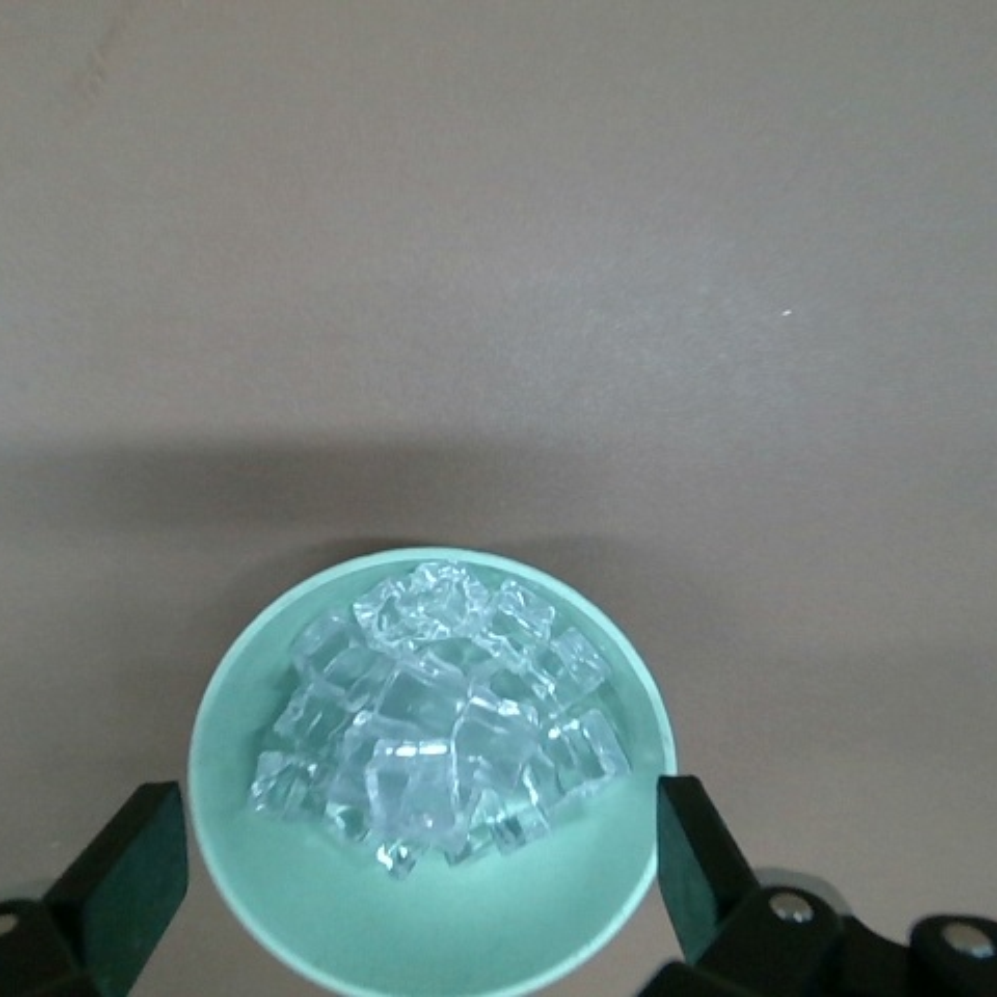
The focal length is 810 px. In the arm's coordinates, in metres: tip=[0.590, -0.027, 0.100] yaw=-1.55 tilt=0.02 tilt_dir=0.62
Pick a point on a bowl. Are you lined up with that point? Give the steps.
Bowl: at (428, 923)
Spot straight below the gripper: (437, 681)
Gap right in the picture ≈ -0.005 m
Gap up in the picture ≈ -0.074 m
Picture right, in the arm's axes = (cos(yaw), sin(yaw)) = (cos(-1.55), sin(-1.55)) = (0.021, -1.000)
Picture up, in the arm's axes = (-sin(yaw), cos(yaw)) = (1.000, 0.021)
Move = gap right × picture right + gap up × picture up = -0.005 × (0.021, -1.000) + (-0.074) × (1.000, 0.021) = (-0.074, 0.003) m
Target = tip + move = (0.590, -0.027) + (-0.074, 0.003) = (0.516, -0.024) m
Distance to move = √((-0.074)² + 0.003²) = 0.074 m
Lined up (within 0.02 m)? 0.074 ≥ 0.02, so no
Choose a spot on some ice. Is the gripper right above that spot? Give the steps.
Ice: at (439, 717)
Spot straight below the gripper: (437, 681)
Gap right in the picture ≈ 0.000 m
Gap up in the picture ≈ -0.011 m
Picture right, in the arm's axes = (cos(yaw), sin(yaw)) = (cos(-1.55), sin(-1.55)) = (0.021, -1.000)
Picture up, in the arm's axes = (-sin(yaw), cos(yaw)) = (1.000, 0.021)
Move = gap right × picture right + gap up × picture up = 0.000 × (0.021, -1.000) + (-0.011) × (1.000, 0.021) = (-0.011, 0.000) m
Target = tip + move = (0.590, -0.027) + (-0.011, 0.000) = (0.579, -0.027) m
Distance to move = √((-0.011)² + 0.000²) = 0.011 m
Lined up (within 0.02 m)? 0.011 < 0.02, so yes
